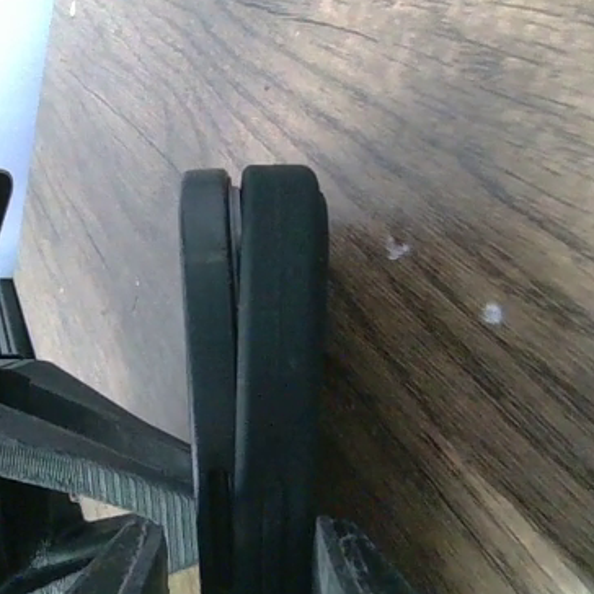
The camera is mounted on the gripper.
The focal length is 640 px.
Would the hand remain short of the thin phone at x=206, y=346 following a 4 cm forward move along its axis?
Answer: No.
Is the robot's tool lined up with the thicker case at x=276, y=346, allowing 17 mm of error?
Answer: No.
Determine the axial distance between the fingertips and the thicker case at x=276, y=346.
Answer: ~0.014 m.
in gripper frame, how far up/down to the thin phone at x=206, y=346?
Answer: Up 0.026 m.
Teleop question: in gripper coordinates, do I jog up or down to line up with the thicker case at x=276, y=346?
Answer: Up.
